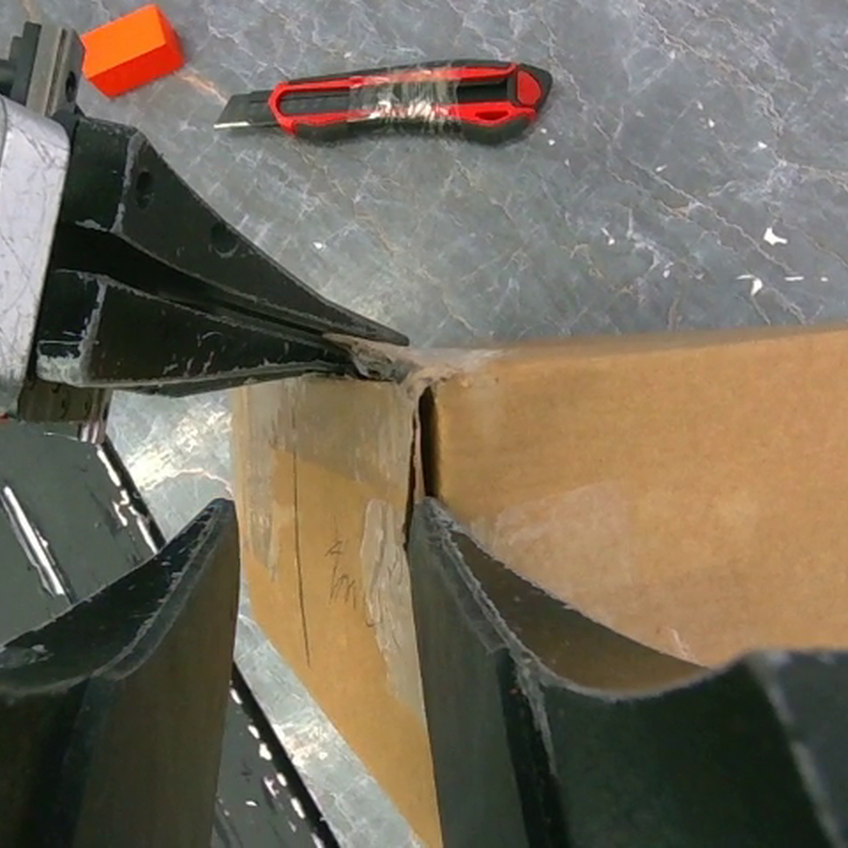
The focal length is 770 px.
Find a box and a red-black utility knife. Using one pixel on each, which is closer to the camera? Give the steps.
Box: pixel (712, 477), depth ≈ 16.4 cm
Red-black utility knife: pixel (474, 98), depth ≈ 38.8 cm
Comparison: 16.4 < 38.8
Closer: box
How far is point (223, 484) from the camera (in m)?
0.425
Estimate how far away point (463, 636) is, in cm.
8.7
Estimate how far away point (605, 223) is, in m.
0.388
